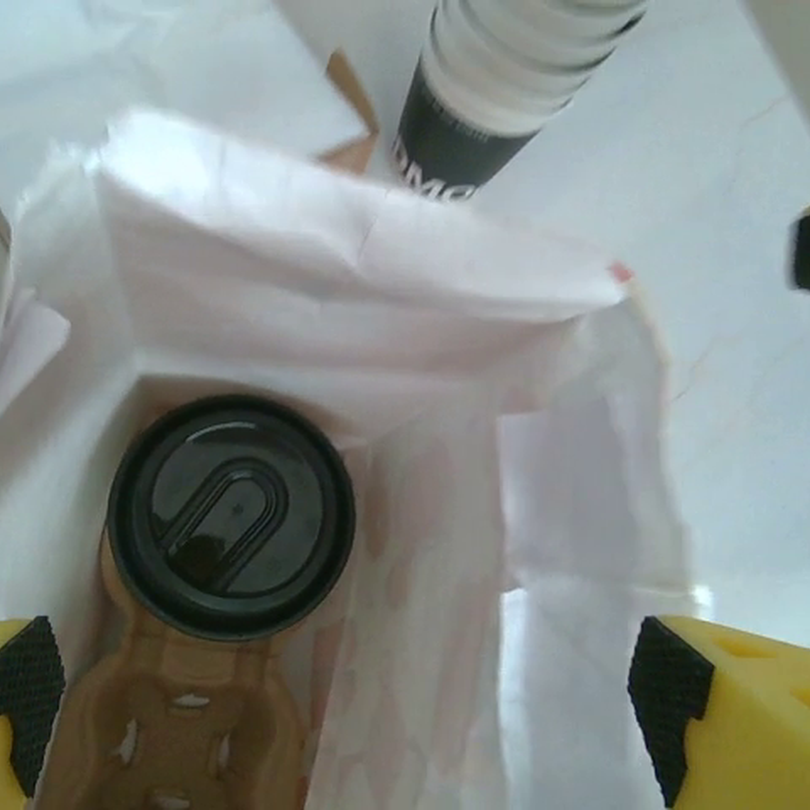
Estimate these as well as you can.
- With y measured upward from the image's bottom edge, is the y of the brown cardboard carrier @ (188, 734) less than the y of the takeout coffee @ (228, 515)?
= yes
- Cropping away the upper part of the picture bit by bit, which of the brown cardboard carrier @ (188, 734) or the takeout coffee @ (228, 515) is the last to remain?
= the brown cardboard carrier
